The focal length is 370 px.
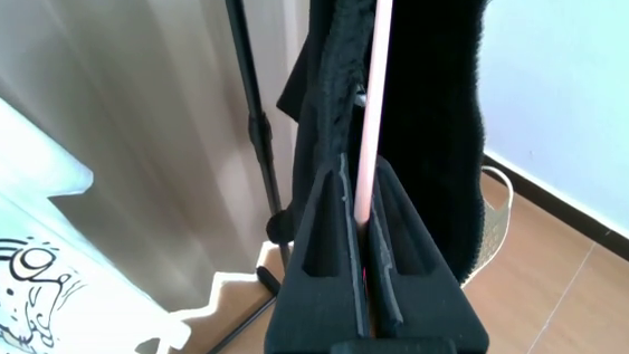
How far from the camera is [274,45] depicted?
739 mm

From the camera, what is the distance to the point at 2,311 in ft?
1.397

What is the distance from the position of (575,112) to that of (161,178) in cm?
119.2

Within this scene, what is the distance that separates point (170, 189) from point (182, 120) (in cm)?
21.1

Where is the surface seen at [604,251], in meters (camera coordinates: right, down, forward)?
(1.042, 0.269, 1.253)

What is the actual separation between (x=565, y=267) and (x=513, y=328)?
322mm

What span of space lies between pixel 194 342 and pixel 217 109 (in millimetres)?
737

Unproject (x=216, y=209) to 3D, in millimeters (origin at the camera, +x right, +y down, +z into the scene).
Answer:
(-247, 81, 932)

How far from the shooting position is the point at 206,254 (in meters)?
1.070

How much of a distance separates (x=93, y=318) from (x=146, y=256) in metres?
0.214

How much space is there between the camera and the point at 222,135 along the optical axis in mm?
831

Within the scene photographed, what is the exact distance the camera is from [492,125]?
1.339 m

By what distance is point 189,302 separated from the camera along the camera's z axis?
41.70 inches

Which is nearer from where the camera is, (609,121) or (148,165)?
(148,165)

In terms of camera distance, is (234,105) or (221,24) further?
(234,105)

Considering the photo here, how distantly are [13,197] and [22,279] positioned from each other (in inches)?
4.79

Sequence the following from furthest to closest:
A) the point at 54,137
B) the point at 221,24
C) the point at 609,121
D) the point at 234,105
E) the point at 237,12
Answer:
1. the point at 609,121
2. the point at 234,105
3. the point at 221,24
4. the point at 54,137
5. the point at 237,12

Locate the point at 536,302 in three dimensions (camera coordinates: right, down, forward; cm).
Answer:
(73.5, 41.3, 116.2)

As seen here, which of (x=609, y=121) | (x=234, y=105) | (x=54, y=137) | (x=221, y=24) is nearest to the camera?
(x=54, y=137)

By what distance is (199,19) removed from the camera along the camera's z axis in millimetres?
634

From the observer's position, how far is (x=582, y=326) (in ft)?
3.610

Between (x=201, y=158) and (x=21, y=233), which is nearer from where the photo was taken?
(x=21, y=233)

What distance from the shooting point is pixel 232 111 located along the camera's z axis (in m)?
0.840
